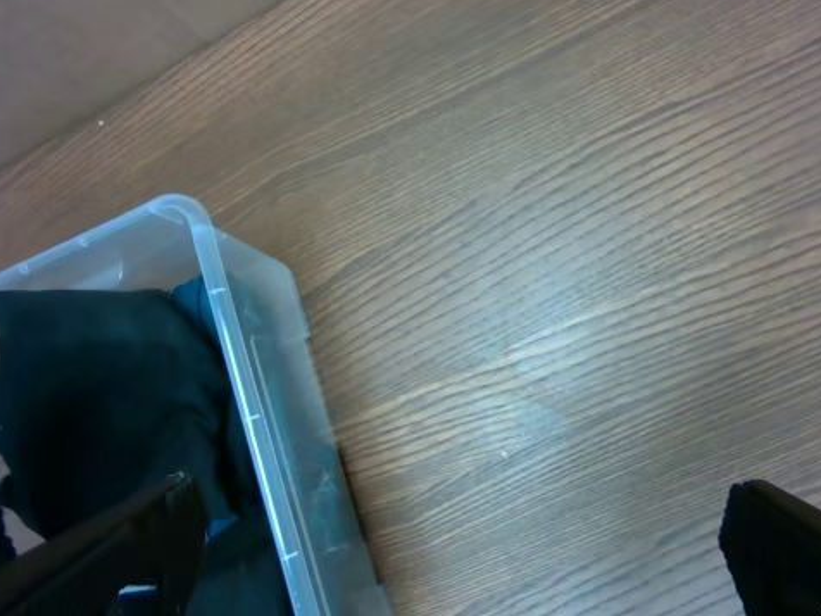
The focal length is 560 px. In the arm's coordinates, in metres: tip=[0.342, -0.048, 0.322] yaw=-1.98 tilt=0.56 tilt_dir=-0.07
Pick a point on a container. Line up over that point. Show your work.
Container: at (161, 245)
Spot straight below the gripper: (556, 391)
Gap right in the picture ≈ -0.266 m
Gap up in the picture ≈ 0.100 m
Picture right, in the arm's axes = (cos(yaw), sin(yaw)) = (cos(-1.98), sin(-1.98)) = (-0.398, -0.917)
Picture up, in the arm's axes = (-sin(yaw), cos(yaw)) = (0.917, -0.398)
Move = gap right · picture right + gap up · picture up = -0.266 · (-0.398, -0.917) + 0.100 · (0.917, -0.398) = (0.198, 0.204) m
Target = tip + move = (0.342, -0.048) + (0.198, 0.204) = (0.540, 0.156) m
Distance to move = √(0.198² + 0.204²) = 0.284 m
Lined up to begin with (within 0.02 m)? 0.284 ≥ 0.02, so no
